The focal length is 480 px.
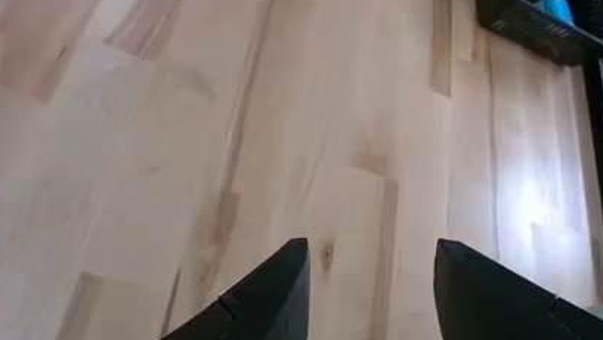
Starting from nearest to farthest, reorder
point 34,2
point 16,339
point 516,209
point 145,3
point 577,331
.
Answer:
1. point 577,331
2. point 16,339
3. point 34,2
4. point 145,3
5. point 516,209

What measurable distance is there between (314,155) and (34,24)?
0.574 ft

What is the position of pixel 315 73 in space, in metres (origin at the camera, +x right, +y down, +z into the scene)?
(0.011, -0.069, 0.345)

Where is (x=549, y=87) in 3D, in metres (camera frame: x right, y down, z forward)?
(0.249, -0.083, 0.467)

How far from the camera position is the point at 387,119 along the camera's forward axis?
14.12 inches

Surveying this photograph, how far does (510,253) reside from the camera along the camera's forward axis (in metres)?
0.360

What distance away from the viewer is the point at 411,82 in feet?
1.261

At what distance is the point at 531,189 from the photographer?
39.8cm

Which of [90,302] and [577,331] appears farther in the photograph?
[90,302]

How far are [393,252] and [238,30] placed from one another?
0.182 m

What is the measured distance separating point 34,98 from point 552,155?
407 millimetres

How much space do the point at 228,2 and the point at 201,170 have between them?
12.8 centimetres

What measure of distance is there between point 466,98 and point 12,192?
333mm

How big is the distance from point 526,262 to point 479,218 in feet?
0.177

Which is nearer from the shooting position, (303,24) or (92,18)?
(92,18)

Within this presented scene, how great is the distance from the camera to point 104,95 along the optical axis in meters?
0.275

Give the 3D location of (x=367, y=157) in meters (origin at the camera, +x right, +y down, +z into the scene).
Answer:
(0.047, -0.009, 0.336)

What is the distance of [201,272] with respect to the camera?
0.260m

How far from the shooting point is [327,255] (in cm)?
29.5

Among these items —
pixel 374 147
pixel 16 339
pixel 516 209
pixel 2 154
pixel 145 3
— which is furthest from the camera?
pixel 516 209

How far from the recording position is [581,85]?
0.494m

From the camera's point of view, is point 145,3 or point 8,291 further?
point 145,3

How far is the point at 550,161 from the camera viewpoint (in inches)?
16.69
